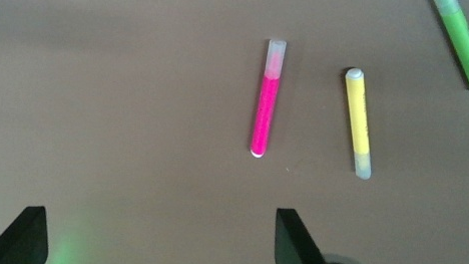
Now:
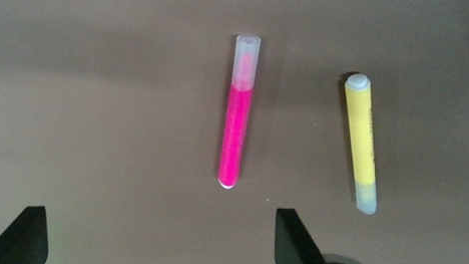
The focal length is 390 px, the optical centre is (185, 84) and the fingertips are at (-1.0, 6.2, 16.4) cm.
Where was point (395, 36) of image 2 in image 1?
[380, 41]
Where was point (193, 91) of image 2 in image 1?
[236, 81]
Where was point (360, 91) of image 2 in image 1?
[356, 80]
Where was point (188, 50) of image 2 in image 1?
[234, 50]
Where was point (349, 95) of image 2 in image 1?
[348, 84]
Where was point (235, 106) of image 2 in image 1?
[266, 93]
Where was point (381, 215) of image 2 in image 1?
[375, 179]
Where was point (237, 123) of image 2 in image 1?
[267, 105]
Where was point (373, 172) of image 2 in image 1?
[367, 143]
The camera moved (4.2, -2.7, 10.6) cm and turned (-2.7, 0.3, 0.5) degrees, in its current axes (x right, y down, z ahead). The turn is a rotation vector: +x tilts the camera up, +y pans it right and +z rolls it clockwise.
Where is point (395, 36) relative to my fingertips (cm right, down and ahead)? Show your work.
Match in image 1: (380, 41)
Lens distortion: small
With the camera's turn undone = (380, 41) rotated by (2.7, -0.3, -0.5) degrees = (378, 21)
Disparity in x = 378 - 395 = -17 px
Pixels from centre = 378 - 185 = 193 px
Depth = (focal length × move right - pixels from centre × move ahead) / disparity = (390 × 4.2 - 193 × 10.6) / (-17) = (1638 - 2045.8) / (-17) = -407.8 / (-17) = 24.0 cm
Right of the camera = (x - centre x) × depth / focal length = (395 - 185) × 24.0 / 390 = 12.9 cm
Down from the camera = (y - centre y) × depth / focal length = (36 - 84) × 24.0 / 390 = -3.0 cm
Offset = (right, down, depth) - fingertips = (12.9, -3.0, 24.0) - (-1.0, 6.2, 16.4) = (13.9, -9.2, 7.6) cm
Between the fingers? no
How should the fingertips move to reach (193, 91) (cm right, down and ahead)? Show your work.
Match in image 1: (236, 81)
Lens distortion: small
With the camera's turn undone = (236, 81) rotated by (2.7, -0.3, -0.5) degrees = (234, 62)
Disparity in x = 234 - 193 = 41 px
Pixels from centre = 234 - 185 = 49 px
Depth = (focal length × move right - pixels from centre × move ahead) / disparity = (390 × 4.2 - 49 × 10.6) / 41 = (1638 - 519.4) / 41 = 1118.6 / 41 = 27.3 cm
Right of the camera = (x - centre x) × depth / focal length = (193 - 185) × 27.3 / 390 = 0.6 cm
Down from the camera = (y - centre y) × depth / focal length = (91 - 84) × 27.3 / 390 = 0.5 cm
Offset = (right, down, depth) - fingertips = (0.6, 0.5, 27.3) - (-1.0, 6.2, 16.4) = (1.6, -5.7, 10.9) cm
Between the fingers? no
